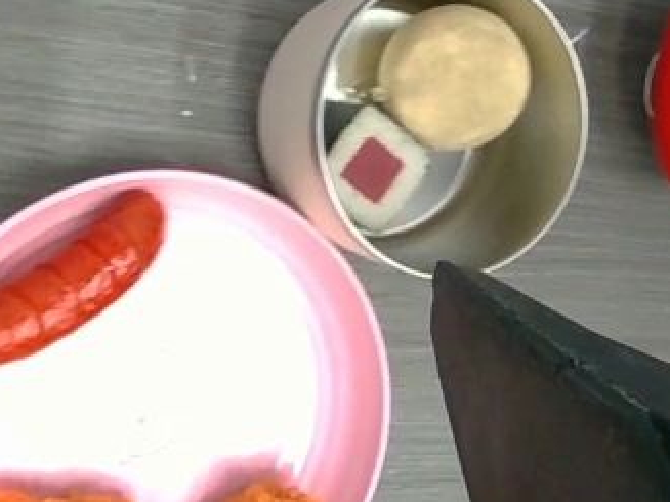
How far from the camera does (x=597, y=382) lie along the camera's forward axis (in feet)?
0.317

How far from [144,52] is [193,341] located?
4.65 inches

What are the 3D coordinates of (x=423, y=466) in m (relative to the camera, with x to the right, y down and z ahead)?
(0.038, 0.097, 0.428)

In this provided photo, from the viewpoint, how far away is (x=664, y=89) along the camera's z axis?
0.398 metres

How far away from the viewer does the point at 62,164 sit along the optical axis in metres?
0.331

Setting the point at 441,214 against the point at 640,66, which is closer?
the point at 441,214

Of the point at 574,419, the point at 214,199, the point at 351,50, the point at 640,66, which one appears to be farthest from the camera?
the point at 640,66

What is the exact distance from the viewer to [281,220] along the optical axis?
347 millimetres

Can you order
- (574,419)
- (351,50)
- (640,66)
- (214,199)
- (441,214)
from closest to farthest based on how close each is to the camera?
1. (574,419)
2. (214,199)
3. (351,50)
4. (441,214)
5. (640,66)

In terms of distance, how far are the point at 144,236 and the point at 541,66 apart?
0.557ft

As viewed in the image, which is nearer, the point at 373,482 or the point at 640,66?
the point at 373,482

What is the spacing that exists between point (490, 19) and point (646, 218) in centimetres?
16.1

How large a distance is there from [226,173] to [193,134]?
0.071 feet

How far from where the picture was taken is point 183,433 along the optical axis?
365mm

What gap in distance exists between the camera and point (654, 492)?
0.085 m

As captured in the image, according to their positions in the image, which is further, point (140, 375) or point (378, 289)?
point (378, 289)

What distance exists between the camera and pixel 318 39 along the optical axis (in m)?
0.320

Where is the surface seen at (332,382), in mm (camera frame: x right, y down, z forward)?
(-3, 54, 384)

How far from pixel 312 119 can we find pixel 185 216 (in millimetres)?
67

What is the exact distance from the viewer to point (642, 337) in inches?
18.70

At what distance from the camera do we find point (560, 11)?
16.69 inches

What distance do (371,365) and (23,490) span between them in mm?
147

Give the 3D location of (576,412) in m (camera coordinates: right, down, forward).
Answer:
(0.025, 0.017, 0.099)
